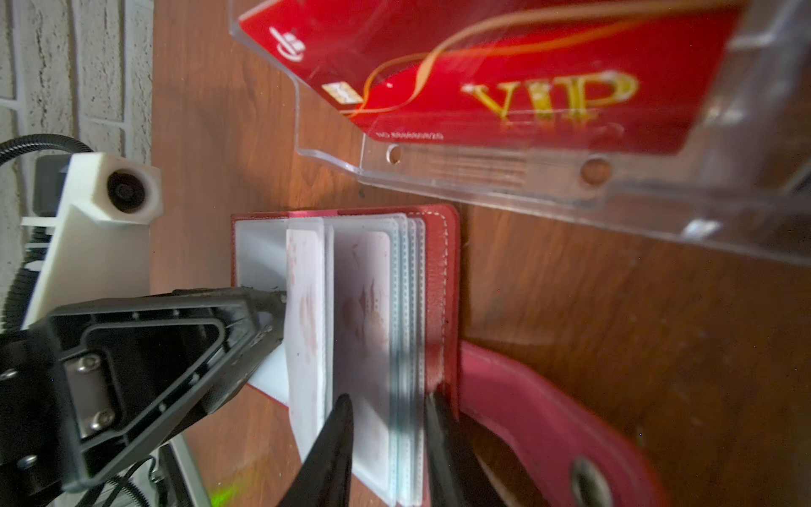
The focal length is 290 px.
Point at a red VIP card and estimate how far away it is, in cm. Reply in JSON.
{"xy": [522, 72], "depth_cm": 5.2}
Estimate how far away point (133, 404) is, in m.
0.112
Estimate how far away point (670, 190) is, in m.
0.060
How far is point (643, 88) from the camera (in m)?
0.046
